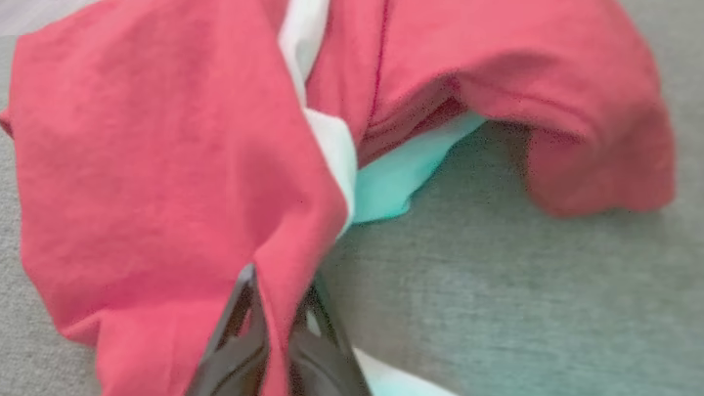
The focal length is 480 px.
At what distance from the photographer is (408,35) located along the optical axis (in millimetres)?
125

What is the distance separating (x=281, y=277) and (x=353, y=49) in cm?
6.3

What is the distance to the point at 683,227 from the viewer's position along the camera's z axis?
0.129 m

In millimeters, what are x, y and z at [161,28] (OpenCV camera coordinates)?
(-46, -41, 114)

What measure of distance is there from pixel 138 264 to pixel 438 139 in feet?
0.275

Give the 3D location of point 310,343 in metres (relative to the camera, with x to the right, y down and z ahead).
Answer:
(-0.007, 0.024, 0.077)

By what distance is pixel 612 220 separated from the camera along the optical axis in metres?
0.131

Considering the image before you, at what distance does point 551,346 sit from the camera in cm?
10.8

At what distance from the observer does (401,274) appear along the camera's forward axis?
0.123 m

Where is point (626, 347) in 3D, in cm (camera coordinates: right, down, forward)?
(5.7, 3.1, 10.7)

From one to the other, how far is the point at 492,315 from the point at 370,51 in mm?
68

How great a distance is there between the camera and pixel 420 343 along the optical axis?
11.0 centimetres

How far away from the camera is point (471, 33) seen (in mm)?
118

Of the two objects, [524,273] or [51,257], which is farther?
[524,273]

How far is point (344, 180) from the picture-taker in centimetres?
9.5

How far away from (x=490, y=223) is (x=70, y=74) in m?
0.115

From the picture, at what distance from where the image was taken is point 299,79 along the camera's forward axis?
10.7 centimetres

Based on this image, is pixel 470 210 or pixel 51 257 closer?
pixel 51 257

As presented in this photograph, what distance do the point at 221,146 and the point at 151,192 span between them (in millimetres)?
20

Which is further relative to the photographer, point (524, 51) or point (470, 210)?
point (470, 210)

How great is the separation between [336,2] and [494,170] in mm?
64
